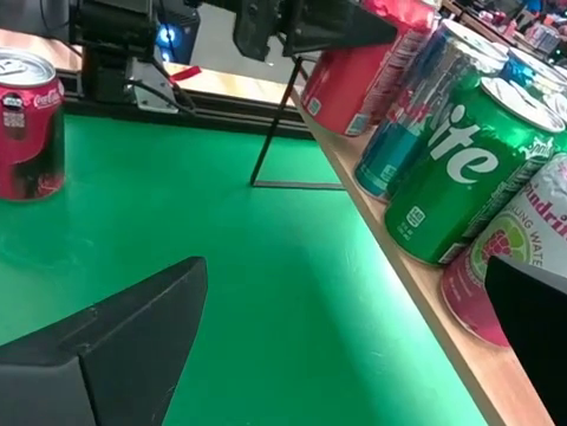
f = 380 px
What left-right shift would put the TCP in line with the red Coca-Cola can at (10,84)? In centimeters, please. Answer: Looks like 23.7cm to the left.
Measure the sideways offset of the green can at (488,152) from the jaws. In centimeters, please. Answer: My estimate is 8.4cm to the right.
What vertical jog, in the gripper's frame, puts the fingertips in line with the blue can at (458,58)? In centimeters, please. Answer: Move 6.0cm up.
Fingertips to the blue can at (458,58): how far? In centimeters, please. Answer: Approximately 20.0cm.
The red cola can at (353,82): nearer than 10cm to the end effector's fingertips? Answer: No
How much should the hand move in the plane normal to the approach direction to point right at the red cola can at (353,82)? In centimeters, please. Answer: It's 1.5cm to the right and 4.4cm up.
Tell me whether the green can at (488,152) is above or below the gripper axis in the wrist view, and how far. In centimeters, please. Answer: Jog 1.1cm up.
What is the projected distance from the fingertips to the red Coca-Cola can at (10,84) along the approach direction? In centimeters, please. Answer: 19.6cm forward.
